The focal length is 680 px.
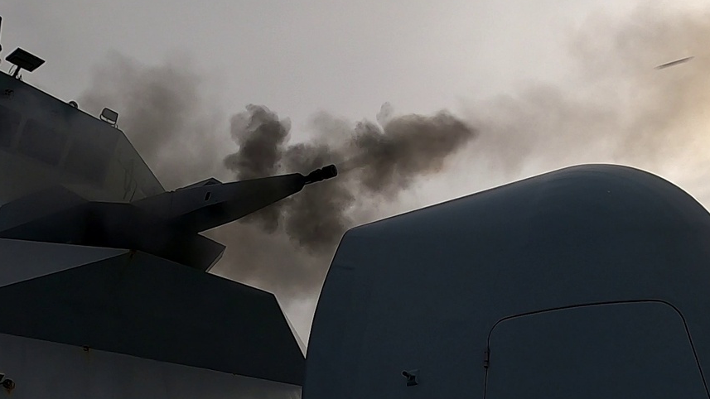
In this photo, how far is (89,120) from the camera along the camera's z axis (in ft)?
25.4

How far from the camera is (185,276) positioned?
5.26m

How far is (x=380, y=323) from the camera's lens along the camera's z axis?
3.25 m

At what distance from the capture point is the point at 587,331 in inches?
100

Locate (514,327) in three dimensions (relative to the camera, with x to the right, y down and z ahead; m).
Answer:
(0.64, 0.52, 2.72)

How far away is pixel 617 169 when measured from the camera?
10.1 feet

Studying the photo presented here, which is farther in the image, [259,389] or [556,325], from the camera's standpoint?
[259,389]

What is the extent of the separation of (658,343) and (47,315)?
3.81 m

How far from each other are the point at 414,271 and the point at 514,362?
2.49 ft

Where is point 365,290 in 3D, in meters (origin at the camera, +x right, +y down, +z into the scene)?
(0.05, 0.46, 3.41)

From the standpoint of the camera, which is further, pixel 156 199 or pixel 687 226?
pixel 156 199

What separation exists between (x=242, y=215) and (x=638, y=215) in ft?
13.8

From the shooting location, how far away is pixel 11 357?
431 cm

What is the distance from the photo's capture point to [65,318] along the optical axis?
15.3 feet

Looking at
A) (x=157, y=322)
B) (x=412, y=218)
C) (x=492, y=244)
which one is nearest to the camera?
(x=492, y=244)

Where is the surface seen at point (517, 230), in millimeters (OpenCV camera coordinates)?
(709, 136, 2942)

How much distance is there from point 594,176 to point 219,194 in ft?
12.5

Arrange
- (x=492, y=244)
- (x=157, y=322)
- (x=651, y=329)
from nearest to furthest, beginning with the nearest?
(x=651, y=329)
(x=492, y=244)
(x=157, y=322)

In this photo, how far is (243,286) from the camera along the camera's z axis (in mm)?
5640

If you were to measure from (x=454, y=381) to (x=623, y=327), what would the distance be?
0.73 meters

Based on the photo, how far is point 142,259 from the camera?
4988 mm

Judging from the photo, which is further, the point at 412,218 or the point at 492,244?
the point at 412,218

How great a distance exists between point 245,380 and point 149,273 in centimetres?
127
